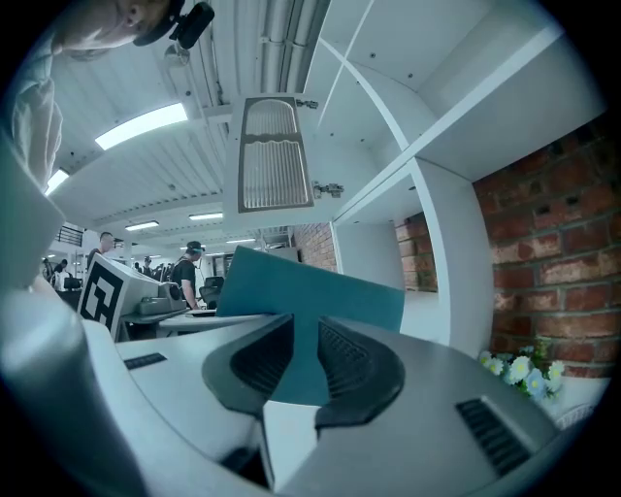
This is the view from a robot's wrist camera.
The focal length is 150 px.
**Question:** How far does the camera sit from the spot at pixel (x=338, y=200) in centimetres? Number only.
**Answer:** 43

**Question:** How far does the camera sit from the spot at pixel (x=430, y=149) in centimetres? Number only.
**Answer:** 13

**Question:** How far does the camera sit from the spot at pixel (x=393, y=154) in centimetres? Number only.
**Answer:** 42

**Question:** How far does the camera sit from the spot at pixel (x=329, y=229) in centimetres? Number only.
**Answer:** 122

**Question:** How far does the camera sit from the spot at pixel (x=206, y=204) in centimetres? Number only.
**Answer:** 269

**Question:** How far does the camera sit from the spot at pixel (x=419, y=157) in centimetres? Number only.
**Answer:** 15

**Question:** For this image, determine the depth of the spot at pixel (x=279, y=302). (in centimetres) Number only.
**Answer:** 14

